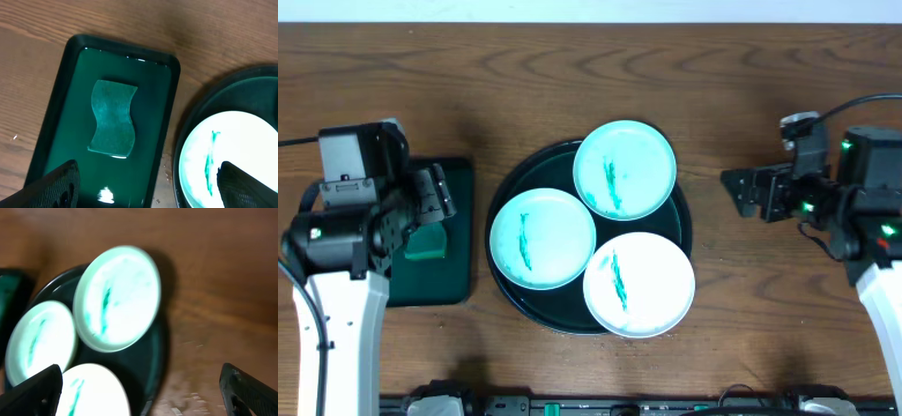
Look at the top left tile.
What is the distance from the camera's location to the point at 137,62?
0.34m

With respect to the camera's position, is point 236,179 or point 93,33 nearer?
point 236,179

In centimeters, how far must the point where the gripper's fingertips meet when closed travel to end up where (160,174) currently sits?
23.4

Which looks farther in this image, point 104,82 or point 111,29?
point 111,29

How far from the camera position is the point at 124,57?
337mm

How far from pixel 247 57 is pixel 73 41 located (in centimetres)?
30.8

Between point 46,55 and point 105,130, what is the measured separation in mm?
179

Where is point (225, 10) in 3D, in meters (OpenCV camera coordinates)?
(0.166, -0.179, 0.350)

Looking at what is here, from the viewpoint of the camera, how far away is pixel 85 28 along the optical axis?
350mm

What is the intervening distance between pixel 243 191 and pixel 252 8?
398 mm

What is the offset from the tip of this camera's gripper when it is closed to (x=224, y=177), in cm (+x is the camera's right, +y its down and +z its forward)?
(3.6, 0.1, -0.9)

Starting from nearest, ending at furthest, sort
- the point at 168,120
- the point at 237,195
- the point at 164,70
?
the point at 237,195 < the point at 168,120 < the point at 164,70

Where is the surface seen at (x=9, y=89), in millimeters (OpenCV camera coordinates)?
(-224, -25, 336)

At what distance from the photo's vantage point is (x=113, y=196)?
30.6cm

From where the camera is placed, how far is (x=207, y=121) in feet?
1.00

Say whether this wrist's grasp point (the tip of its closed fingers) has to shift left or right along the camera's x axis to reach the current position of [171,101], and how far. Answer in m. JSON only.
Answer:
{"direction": "right", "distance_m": 0.049}

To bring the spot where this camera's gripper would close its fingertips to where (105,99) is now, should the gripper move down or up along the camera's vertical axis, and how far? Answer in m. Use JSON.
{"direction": "up", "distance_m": 0.041}

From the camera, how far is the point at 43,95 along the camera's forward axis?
33.4 cm

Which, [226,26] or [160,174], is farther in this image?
[226,26]

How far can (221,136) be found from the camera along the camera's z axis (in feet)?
1.03

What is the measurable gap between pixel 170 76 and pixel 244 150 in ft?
0.59

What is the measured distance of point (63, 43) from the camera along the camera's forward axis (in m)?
0.35

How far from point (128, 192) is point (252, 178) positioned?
0.27 m

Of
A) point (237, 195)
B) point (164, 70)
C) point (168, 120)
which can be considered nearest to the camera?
point (237, 195)

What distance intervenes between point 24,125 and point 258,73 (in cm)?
41.6

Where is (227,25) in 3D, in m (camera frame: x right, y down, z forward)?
(0.167, -0.150, 0.346)

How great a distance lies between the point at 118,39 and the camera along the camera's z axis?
1.136 ft
